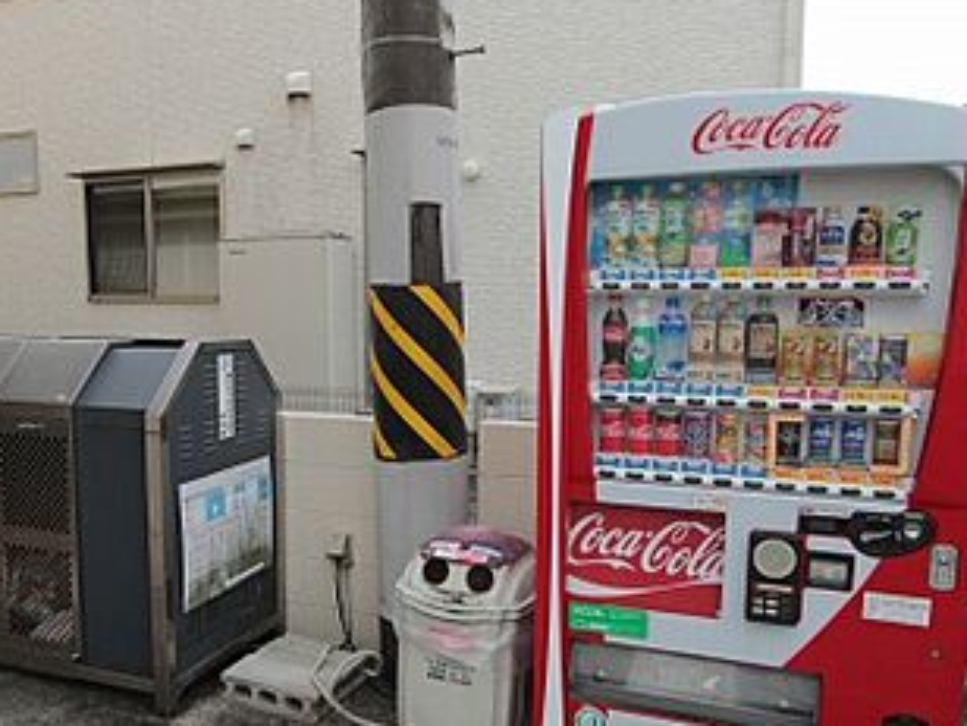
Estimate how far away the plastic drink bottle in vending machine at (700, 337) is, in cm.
245.9
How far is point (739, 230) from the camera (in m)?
2.402
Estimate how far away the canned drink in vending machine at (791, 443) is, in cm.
237.7
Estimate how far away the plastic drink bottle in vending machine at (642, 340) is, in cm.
252.1
